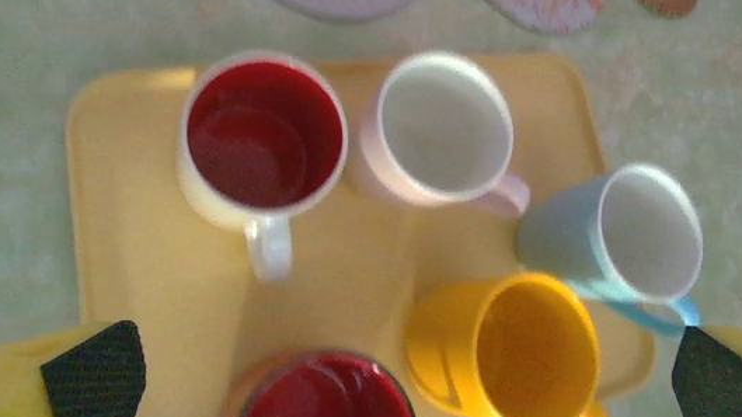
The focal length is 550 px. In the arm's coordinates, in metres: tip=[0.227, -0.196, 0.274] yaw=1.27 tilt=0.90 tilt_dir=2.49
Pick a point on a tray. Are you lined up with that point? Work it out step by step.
Tray: pixel (157, 268)
Where the gripper would land if lowered straight down: (228, 321)
Gap right in the image: about -0.043 m
Gap up in the image: about 0.027 m
Image right, in the arm's axes = (cos(yaw), sin(yaw)) = (cos(1.27), sin(1.27)) = (0.296, 0.955)
Image up, in the arm's axes = (-sin(yaw), cos(yaw)) = (-0.955, 0.296)
Move = gap right * image right + gap up * image up = -0.043 * (0.296, 0.955) + 0.027 * (-0.955, 0.296) = (-0.039, -0.033) m
New position = tip + move = (0.227, -0.196) + (-0.039, -0.033) = (0.188, -0.229) m
Distance to move = sqrt((-0.039)^2 + (-0.033)^2) = 0.051 m
Lined up (within 0.02 m)? 0.051 >= 0.02, so no
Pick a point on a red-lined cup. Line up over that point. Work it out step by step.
Red-lined cup: pixel (264, 121)
Where the gripper would land if lowered straight down: (228, 321)
Gap right in the image: about 0.007 m
Gap up in the image: about 0.123 m
Image right, in the arm's axes = (cos(yaw), sin(yaw)) = (cos(1.27), sin(1.27)) = (0.296, 0.955)
Image up, in the arm's axes = (-sin(yaw), cos(yaw)) = (-0.955, 0.296)
Move = gap right * image right + gap up * image up = 0.007 * (0.296, 0.955) + 0.123 * (-0.955, 0.296) = (-0.115, 0.043) m
New position = tip + move = (0.227, -0.196) + (-0.115, 0.043) = (0.112, -0.153) m
Distance to move = sqrt((-0.115)^2 + 0.043^2) = 0.123 m
Lined up before the move (within 0.02 m)? 0.123 >= 0.02, so no
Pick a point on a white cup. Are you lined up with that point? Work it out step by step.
White cup: pixel (432, 145)
Where the gripper would land if lowered straight down: (228, 321)
Gap right in the image: about 0.118 m
Gap up in the image: about 0.117 m
Image right, in the arm's axes = (cos(yaw), sin(yaw)) = (cos(1.27), sin(1.27)) = (0.296, 0.955)
Image up, in the arm's axes = (-sin(yaw), cos(yaw)) = (-0.955, 0.296)
Move = gap right * image right + gap up * image up = 0.118 * (0.296, 0.955) + 0.117 * (-0.955, 0.296) = (-0.077, 0.147) m
New position = tip + move = (0.227, -0.196) + (-0.077, 0.147) = (0.150, -0.049) m
Distance to move = sqrt((-0.077)^2 + 0.147^2) = 0.166 m
Lined up (within 0.02 m)? 0.166 >= 0.02, so no
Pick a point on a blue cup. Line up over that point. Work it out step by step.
Blue cup: pixel (619, 236)
Where the gripper would land if lowered straight down: (228, 321)
Gap right in the image: about 0.251 m
Gap up in the image: about 0.062 m
Image right, in the arm's axes = (cos(yaw), sin(yaw)) = (cos(1.27), sin(1.27)) = (0.296, 0.955)
Image up, in the arm's axes = (-sin(yaw), cos(yaw)) = (-0.955, 0.296)
Move = gap right * image right + gap up * image up = 0.251 * (0.296, 0.955) + 0.062 * (-0.955, 0.296) = (0.015, 0.258) m
New position = tip + move = (0.227, -0.196) + (0.015, 0.258) = (0.242, 0.062) m
Distance to move = sqrt(0.015^2 + 0.258^2) = 0.258 m
Lined up before the move (within 0.02 m)? 0.258 >= 0.02, so no
